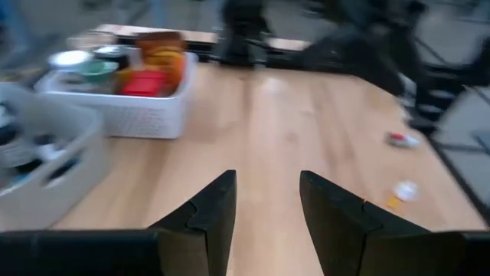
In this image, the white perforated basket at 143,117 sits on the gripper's left.
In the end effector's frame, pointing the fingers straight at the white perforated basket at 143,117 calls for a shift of 16.1 cm left and 3.6 cm down.
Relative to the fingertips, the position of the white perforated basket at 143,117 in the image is higher.
